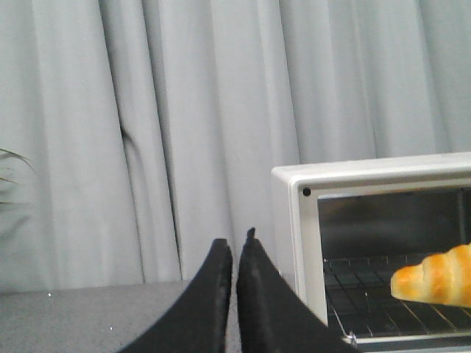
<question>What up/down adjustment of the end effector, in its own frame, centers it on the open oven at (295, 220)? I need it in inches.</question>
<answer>Go 3.9 inches down.</answer>
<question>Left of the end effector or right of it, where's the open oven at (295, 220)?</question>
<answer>Confirmed: right.</answer>
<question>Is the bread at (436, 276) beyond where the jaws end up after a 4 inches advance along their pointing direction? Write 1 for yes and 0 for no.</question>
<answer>1</answer>
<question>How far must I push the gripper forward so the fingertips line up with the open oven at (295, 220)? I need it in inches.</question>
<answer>Roughly 7.9 inches.</answer>
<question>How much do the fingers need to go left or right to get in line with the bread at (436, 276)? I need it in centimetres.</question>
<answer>Close to 18.5 centimetres right.</answer>
